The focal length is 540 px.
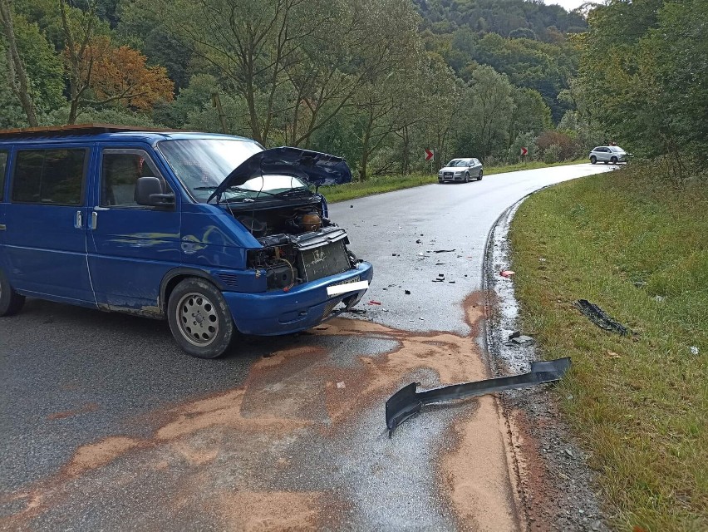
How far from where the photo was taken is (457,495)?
2967mm

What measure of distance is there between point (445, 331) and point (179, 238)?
2842 mm

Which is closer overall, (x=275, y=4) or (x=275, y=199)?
(x=275, y=199)

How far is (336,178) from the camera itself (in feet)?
20.2

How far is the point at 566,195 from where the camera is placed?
18562mm

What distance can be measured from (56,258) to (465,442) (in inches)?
178

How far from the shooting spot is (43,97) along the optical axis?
36.8 metres

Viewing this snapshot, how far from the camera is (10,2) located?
567 inches

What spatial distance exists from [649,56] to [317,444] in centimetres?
1720

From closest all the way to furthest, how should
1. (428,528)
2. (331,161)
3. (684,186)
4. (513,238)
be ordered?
1. (428,528)
2. (331,161)
3. (513,238)
4. (684,186)

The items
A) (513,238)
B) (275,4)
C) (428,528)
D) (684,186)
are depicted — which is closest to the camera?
(428,528)

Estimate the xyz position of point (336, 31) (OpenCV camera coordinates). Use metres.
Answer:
(-0.64, -8.88, 20.45)

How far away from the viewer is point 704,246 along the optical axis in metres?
8.20

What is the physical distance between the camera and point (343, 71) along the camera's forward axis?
970 inches

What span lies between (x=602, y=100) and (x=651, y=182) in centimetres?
399

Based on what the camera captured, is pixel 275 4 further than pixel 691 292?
Yes

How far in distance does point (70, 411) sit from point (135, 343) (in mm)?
1434

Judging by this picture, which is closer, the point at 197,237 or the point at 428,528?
the point at 428,528

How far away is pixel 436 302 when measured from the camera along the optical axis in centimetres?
679

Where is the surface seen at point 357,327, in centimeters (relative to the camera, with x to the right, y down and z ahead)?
(4, 66, 584)

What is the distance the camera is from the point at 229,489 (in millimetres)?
3021

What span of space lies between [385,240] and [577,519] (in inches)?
344

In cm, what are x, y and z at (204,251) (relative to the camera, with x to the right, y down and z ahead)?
(-130, -13, 470)
